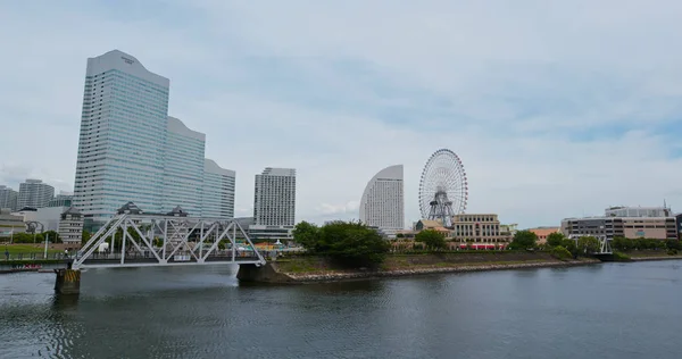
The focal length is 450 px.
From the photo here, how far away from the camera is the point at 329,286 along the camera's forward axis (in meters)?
69.4

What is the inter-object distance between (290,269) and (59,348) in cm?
4555

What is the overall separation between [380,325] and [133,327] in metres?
21.8

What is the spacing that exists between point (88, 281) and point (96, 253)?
19992 millimetres

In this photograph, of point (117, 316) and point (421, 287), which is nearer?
point (117, 316)

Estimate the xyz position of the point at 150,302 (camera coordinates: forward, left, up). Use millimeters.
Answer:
(52219, 22127, -14333)

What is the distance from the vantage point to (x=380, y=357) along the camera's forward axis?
31922mm

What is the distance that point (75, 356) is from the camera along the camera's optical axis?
99.8 feet

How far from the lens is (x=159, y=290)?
64250 mm

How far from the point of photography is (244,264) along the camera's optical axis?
7612 cm

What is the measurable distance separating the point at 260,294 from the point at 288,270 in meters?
15.7

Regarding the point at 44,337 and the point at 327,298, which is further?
the point at 327,298

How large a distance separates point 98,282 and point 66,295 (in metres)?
19.7

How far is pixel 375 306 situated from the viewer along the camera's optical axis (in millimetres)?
51688

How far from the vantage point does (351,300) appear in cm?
5534

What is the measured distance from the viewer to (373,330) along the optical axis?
131ft

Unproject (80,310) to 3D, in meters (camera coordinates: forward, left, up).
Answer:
(46.00, 26.71, -13.44)

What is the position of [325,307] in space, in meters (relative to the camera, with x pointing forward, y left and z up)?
(50.12, 1.71, -14.27)

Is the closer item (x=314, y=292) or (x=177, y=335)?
(x=177, y=335)

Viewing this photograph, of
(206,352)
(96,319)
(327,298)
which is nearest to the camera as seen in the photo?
(206,352)

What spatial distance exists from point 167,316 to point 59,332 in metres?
9.74

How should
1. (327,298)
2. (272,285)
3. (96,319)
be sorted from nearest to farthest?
(96,319), (327,298), (272,285)

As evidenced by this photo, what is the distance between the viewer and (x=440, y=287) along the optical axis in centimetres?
7088
